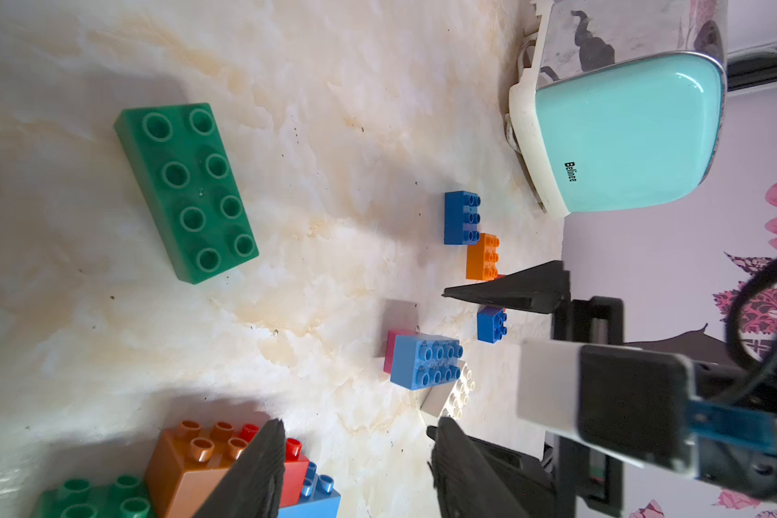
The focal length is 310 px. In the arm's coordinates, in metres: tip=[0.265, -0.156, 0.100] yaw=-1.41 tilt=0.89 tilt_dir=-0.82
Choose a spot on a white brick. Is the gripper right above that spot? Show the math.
White brick: at (454, 394)
Going straight down, the gripper lands at: (233, 369)
Offset right in the image: about 0.204 m
Offset up in the image: about -0.068 m
Image right, in the arm's axes = (cos(yaw), sin(yaw)) = (cos(-1.41), sin(-1.41)) = (0.160, -0.987)
Image up, in the arm's axes = (-sin(yaw), cos(yaw)) = (0.987, 0.160)
Move = offset right * image right + offset up * image up = 0.204 * (0.160, -0.987) + (-0.068) * (0.987, 0.160) = (-0.034, -0.212) m
Target = tip + move = (0.265, -0.156) + (-0.034, -0.212) = (0.231, -0.368) m
Distance to move = sqrt((-0.034)^2 + (-0.212)^2) = 0.215 m
Lined up (within 0.02 m)? 0.215 >= 0.02, so no
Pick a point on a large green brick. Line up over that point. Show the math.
Large green brick: at (186, 191)
Going straight down, the gripper lands at: (233, 369)
Offset right in the image: about -0.028 m
Offset up in the image: about 0.076 m
Image right, in the arm's axes = (cos(yaw), sin(yaw)) = (cos(-1.41), sin(-1.41)) = (0.160, -0.987)
Image up, in the arm's axes = (-sin(yaw), cos(yaw)) = (0.987, 0.160)
Move = offset right * image right + offset up * image up = -0.028 * (0.160, -0.987) + 0.076 * (0.987, 0.160) = (0.071, 0.040) m
Target = tip + move = (0.265, -0.156) + (0.071, 0.040) = (0.336, -0.116) m
Distance to move = sqrt(0.071^2 + 0.040^2) = 0.081 m
Lined up before the move (within 0.02 m)? 0.081 >= 0.02, so no
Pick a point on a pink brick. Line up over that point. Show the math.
Pink brick: at (389, 349)
Going straight down, the gripper lands at: (233, 369)
Offset right in the image: about 0.124 m
Offset up in the image: about -0.015 m (measured parallel to the ground, though from here the point appears above the landing spot)
Image right, in the arm's axes = (cos(yaw), sin(yaw)) = (cos(-1.41), sin(-1.41)) = (0.160, -0.987)
Image up, in the arm's axes = (-sin(yaw), cos(yaw)) = (0.987, 0.160)
Move = offset right * image right + offset up * image up = 0.124 * (0.160, -0.987) + (-0.015) * (0.987, 0.160) = (0.005, -0.125) m
Target = tip + move = (0.265, -0.156) + (0.005, -0.125) = (0.270, -0.281) m
Distance to move = sqrt(0.005^2 + (-0.125)^2) = 0.125 m
Lined up before the move (within 0.02 m)? 0.125 >= 0.02, so no
